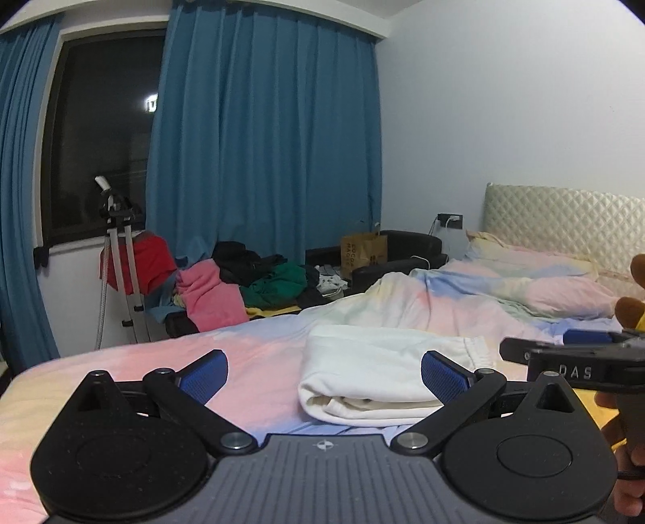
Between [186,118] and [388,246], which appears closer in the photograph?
[186,118]

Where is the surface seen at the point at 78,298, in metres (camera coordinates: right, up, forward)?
(-1.503, -0.108, 1.380)

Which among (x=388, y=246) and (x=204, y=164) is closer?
(x=204, y=164)

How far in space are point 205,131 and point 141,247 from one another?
795 millimetres

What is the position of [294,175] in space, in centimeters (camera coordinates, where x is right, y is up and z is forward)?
(-20.1, 68.1, 187.9)

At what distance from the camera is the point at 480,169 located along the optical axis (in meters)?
1.507

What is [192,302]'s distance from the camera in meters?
1.375

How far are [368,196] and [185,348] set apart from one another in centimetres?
183.9

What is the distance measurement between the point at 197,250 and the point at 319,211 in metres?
0.861

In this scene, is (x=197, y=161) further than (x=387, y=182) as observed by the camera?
No

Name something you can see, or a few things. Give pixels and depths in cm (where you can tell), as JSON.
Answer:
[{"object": "white garment", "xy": [375, 371]}, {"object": "gathered elastic band", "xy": [476, 351]}, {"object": "bed", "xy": [262, 351], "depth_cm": 68.6}, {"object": "blue curtain", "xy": [266, 133], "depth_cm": 172.2}]

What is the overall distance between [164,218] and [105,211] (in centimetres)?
58.2

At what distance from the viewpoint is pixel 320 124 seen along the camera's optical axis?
188.9 centimetres

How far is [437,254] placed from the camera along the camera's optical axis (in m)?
1.800

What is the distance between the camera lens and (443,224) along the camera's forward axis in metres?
1.776

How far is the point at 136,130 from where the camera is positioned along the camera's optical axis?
1.426 metres

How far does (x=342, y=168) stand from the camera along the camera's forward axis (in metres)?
2.043

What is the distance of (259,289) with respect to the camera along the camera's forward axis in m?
1.447
